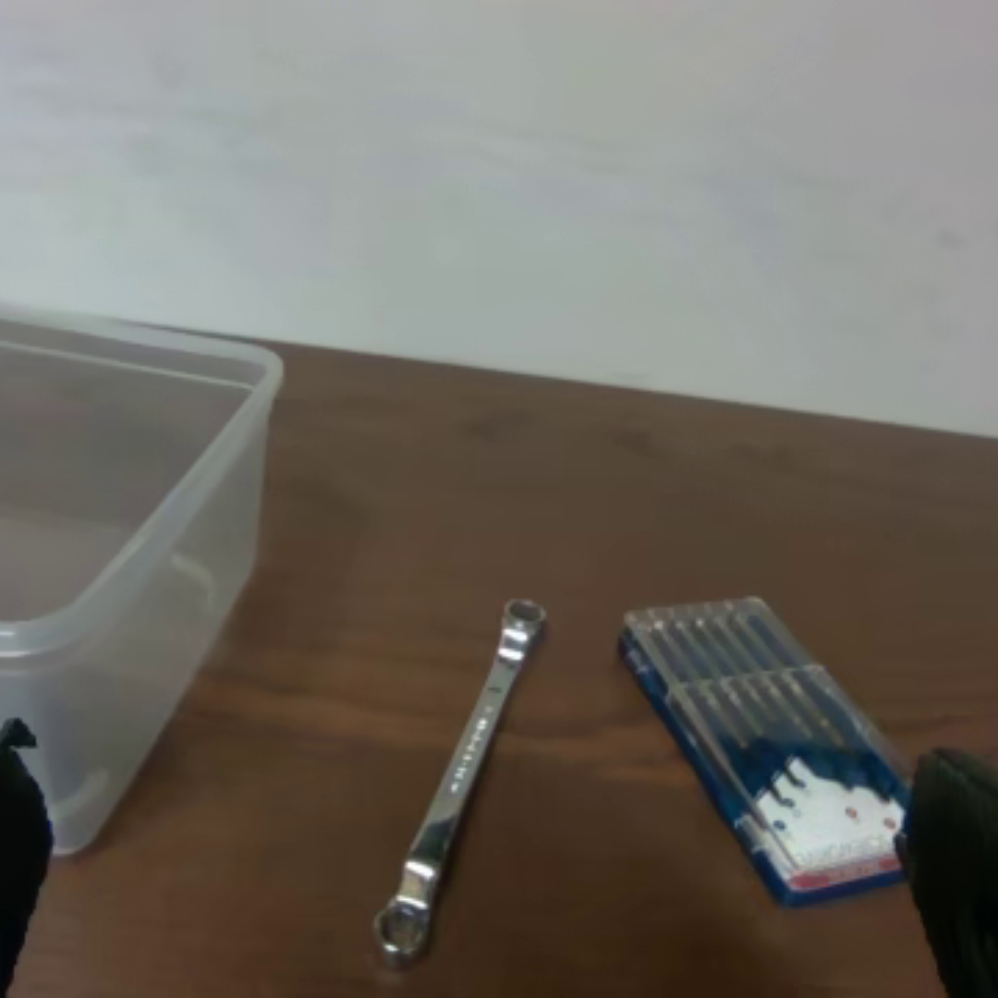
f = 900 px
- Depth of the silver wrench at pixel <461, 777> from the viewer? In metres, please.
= 0.313
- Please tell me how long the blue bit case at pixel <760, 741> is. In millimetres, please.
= 134
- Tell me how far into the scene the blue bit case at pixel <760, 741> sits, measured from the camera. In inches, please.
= 13.2
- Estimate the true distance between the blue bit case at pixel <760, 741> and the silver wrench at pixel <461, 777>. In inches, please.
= 4.5
